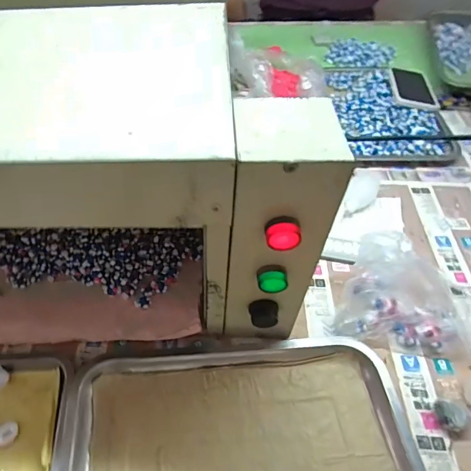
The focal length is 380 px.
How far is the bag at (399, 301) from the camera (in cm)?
45.7
